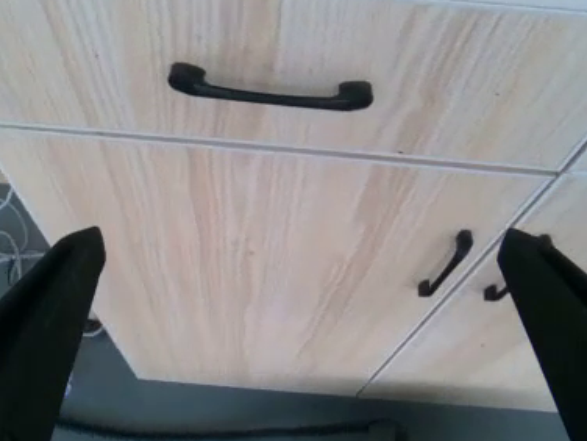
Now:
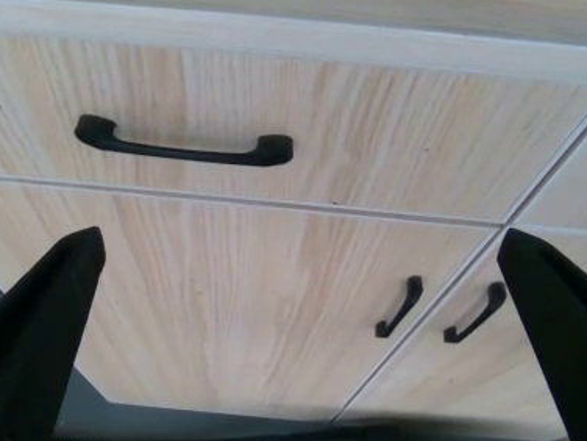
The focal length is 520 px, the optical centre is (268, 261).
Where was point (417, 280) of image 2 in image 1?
[467, 234]
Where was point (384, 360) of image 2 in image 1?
[421, 323]
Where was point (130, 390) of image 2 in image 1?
[162, 365]
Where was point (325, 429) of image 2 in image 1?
[349, 402]
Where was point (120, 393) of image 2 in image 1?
[152, 368]
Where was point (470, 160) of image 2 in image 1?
[538, 104]
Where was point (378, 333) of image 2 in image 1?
[420, 294]
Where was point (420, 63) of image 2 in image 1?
[506, 3]
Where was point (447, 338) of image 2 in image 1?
[487, 297]
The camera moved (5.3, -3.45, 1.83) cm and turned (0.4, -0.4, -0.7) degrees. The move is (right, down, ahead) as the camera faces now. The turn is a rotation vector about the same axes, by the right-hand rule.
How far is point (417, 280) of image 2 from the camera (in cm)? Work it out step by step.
In image 1: (467, 234)
Lens distortion: small
Without the rotation = (467, 234) rotated by (-0.4, 0.4, 0.7) degrees = (471, 240)
Shift in x = 471 - 417 = 54 px
Pixels from centre = 471 - 268 = 203 px
Depth = (focal length * move right - pixels from centre * move ahead) / shift = (520 * 5.3 - 203 * 1.83) / 54 = (2756 - 371.49) / 54 = 2384.51 / 54 = 44.2 cm
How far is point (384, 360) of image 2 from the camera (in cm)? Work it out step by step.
In image 1: (421, 323)
Lens distortion: small
Without the rotation = (421, 323) rotated by (-0.4, 0.4, 0.7) degrees = (424, 329)
Shift in x = 424 - 384 = 40 px
Pixels from centre = 424 - 268 = 156 px
Depth = (focal length * move right - pixels from centre * move ahead) / shift = (520 * 5.3 - 156 * 1.83) / 40 = (2756 - 285.48) / 40 = 2470.52 / 40 = 61.8 cm
